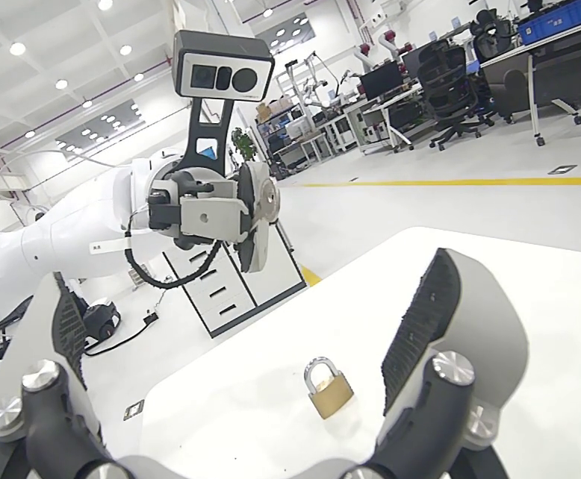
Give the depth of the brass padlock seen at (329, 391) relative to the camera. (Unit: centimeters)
39 centimeters
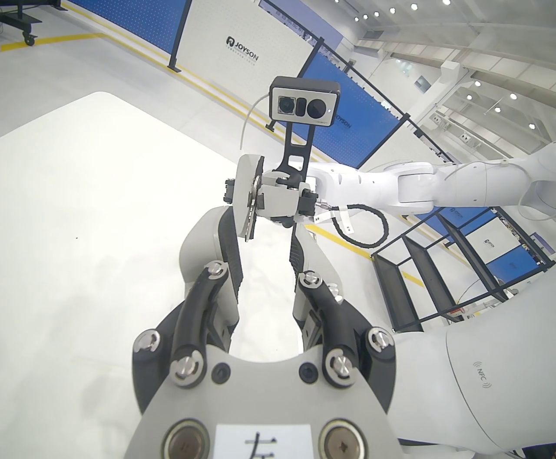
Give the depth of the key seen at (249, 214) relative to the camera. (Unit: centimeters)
14 centimeters
